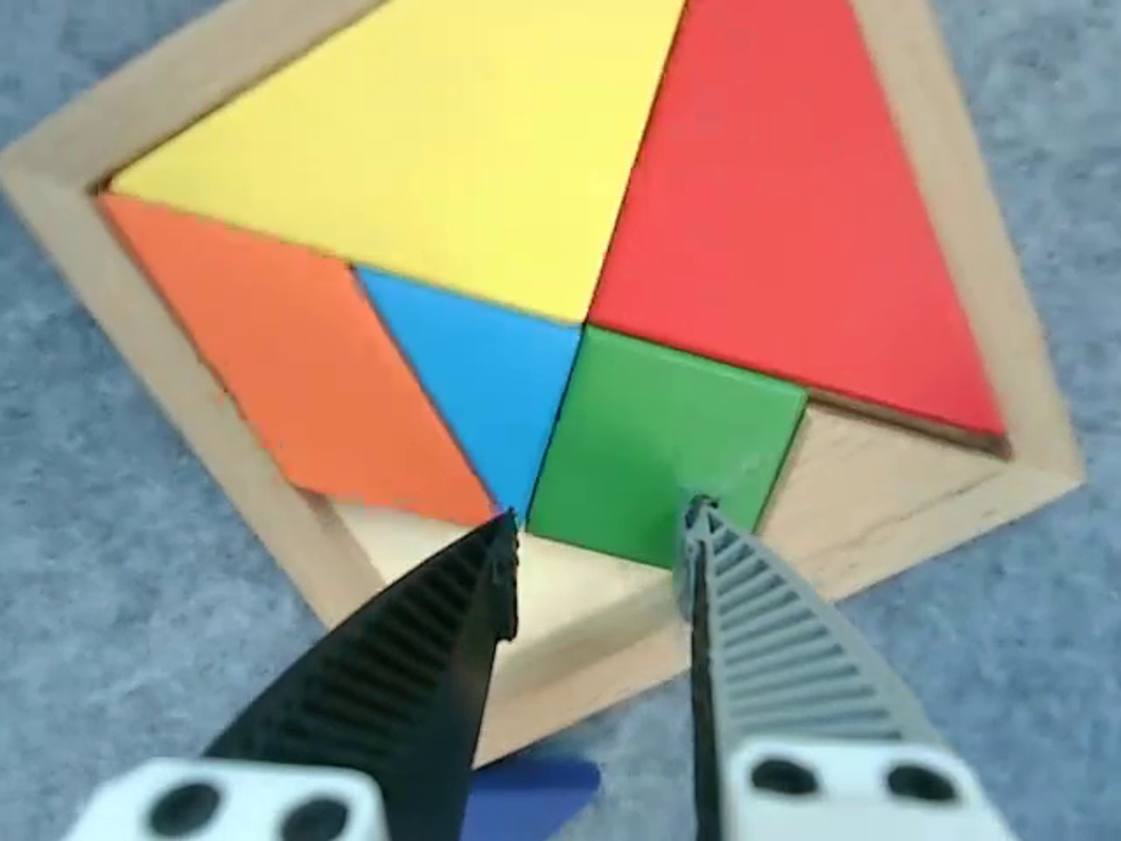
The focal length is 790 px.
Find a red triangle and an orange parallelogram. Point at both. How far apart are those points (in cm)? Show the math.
Red triangle: pixel (789, 230), depth ~ 11.1 cm
Orange parallelogram: pixel (300, 368), depth ~ 11.8 cm
Offset in the image plane ~ 7.3 cm
Depth offset = 11.8 - 11.1 = 0.7 cm
Straight-line distance = sqrt(offset in the image plane**2 + depth offset**2) = sqrt(7.3**2 + 0.7**2) = 7.3 cm
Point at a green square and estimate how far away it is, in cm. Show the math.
Position in the image: (657, 447)
Edge pixels: (554, 427), (773, 490)
Size in pixels = sqrt((773 - 554)**2 + (490 - 427)**2) = 228 px
Real size ~ 3.6 cm
Distance from the camera = focal length * real size / size in pixels = 790 * 3.6 / 228 = 12.5 cm
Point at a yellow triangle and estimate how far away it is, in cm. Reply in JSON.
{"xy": [440, 158], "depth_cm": 10.8}
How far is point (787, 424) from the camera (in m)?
0.12
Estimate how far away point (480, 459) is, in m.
0.12
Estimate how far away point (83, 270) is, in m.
0.11
